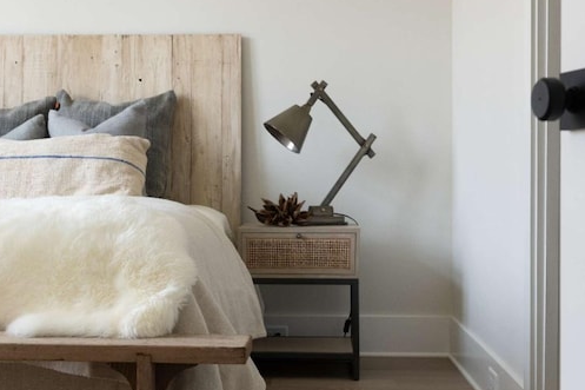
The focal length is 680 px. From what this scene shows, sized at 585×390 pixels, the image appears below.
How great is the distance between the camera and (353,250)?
2696 millimetres

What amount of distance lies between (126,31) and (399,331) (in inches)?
72.7

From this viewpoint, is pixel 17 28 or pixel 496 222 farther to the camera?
pixel 17 28

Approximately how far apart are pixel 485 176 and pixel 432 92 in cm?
65

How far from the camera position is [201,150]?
3.05 metres

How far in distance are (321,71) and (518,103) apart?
3.63 feet

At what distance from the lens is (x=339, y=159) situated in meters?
3.08

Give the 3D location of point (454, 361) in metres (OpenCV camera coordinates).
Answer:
(0.69, 0.71, 2.97)

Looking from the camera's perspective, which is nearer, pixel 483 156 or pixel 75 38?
pixel 483 156

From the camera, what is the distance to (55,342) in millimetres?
1256

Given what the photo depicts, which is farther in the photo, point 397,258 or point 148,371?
point 397,258

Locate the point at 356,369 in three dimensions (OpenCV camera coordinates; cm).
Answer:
(25, 68, 270)

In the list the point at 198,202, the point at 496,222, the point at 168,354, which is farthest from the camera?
the point at 198,202

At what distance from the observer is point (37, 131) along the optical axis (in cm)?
274

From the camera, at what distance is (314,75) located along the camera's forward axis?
3072 millimetres

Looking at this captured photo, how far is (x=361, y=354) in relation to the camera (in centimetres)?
310

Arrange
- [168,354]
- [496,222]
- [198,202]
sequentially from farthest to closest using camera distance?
[198,202] > [496,222] > [168,354]

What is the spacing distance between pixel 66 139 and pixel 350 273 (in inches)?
47.1

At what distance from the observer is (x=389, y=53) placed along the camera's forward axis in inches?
121

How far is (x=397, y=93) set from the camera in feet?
10.1

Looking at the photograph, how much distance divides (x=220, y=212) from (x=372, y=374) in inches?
36.1

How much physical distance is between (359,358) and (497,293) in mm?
732

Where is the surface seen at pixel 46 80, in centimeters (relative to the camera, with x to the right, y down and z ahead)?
(-113, -52, 306)
